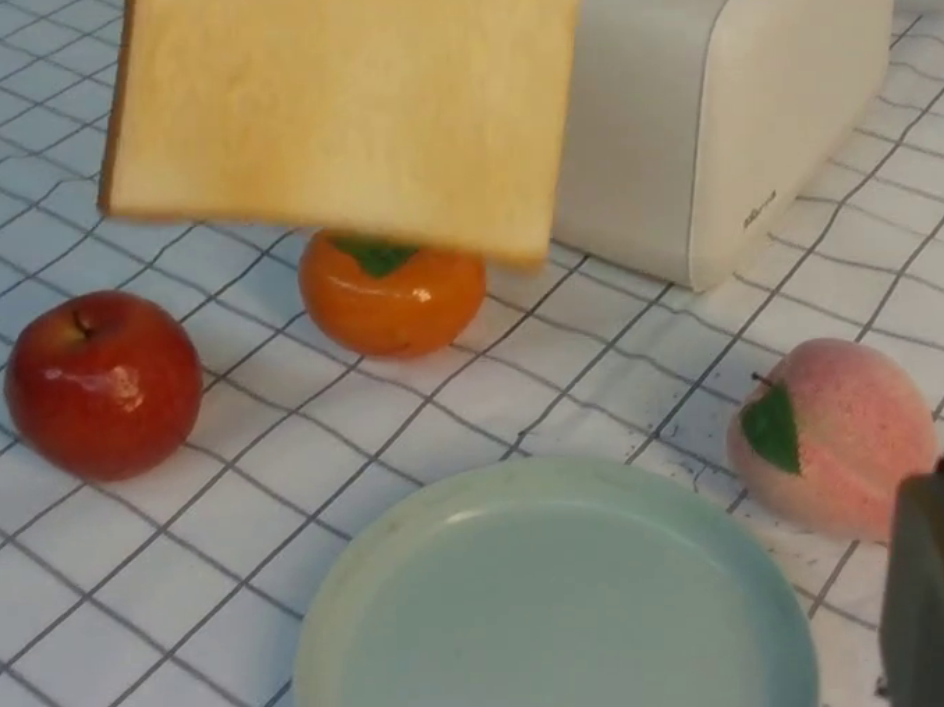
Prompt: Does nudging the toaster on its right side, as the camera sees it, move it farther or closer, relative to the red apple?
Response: closer

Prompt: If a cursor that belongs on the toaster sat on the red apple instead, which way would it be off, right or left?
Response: left

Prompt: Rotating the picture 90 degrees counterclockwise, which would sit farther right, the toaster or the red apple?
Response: the red apple

